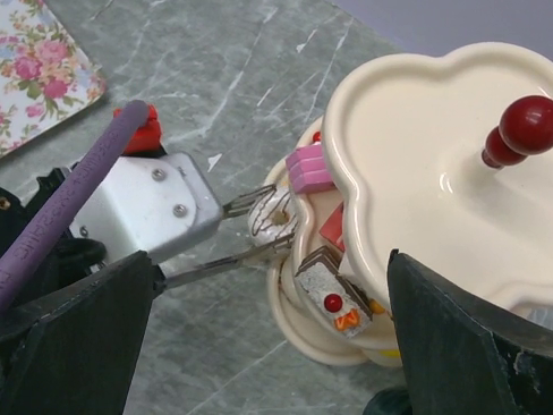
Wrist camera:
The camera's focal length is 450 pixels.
Setting something down next to the top tier located at <447, 187> but not between the cherry-topped slice located at <330, 289> and the top tier located at <447, 187>, which side of the top tier located at <447, 187> should it go, right or left?
(1) left
(2) right
(2)
Counting sideways only, which of the top tier located at <447, 187> or the cherry-topped slice located at <330, 289> sits farther from the left side of the frame?
(1) the top tier
(2) the cherry-topped slice
(1)
